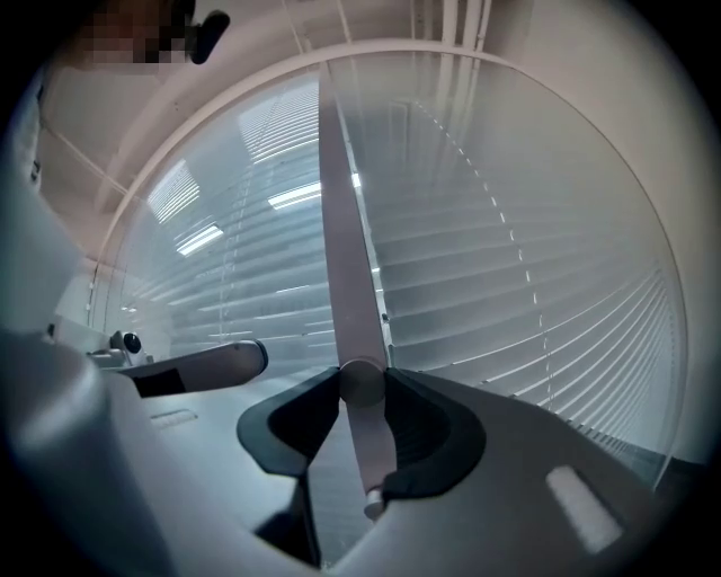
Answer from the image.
Quick one: depth of the spot at pixel (452, 271)? Use cm. Number only.

15.4

For this image, determine the depth of the spot at pixel (391, 313). Use cm. Number only.

15.1

Straight-line distance, the spot at pixel (341, 352) to the spot at pixel (403, 191)? Use cm. Number only.

18.6

Depth order question: does the spot at pixel (469, 343) come after the spot at pixel (403, 191) going away from the camera? True or false?

False

Which is the more distant of the spot at pixel (341, 352) and the spot at pixel (384, 221)?

spot at pixel (384, 221)

